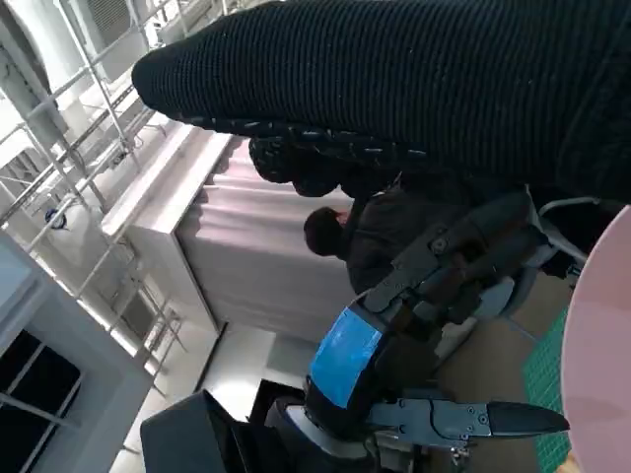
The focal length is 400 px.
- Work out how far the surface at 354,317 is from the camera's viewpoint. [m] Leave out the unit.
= 0.197
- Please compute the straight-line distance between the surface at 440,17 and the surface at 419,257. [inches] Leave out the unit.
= 4.9
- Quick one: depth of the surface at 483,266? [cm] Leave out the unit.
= 19.7
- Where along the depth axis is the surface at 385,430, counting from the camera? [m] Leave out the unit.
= 0.202
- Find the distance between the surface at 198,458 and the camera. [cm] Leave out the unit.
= 16.6
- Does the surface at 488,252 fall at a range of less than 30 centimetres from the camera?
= yes
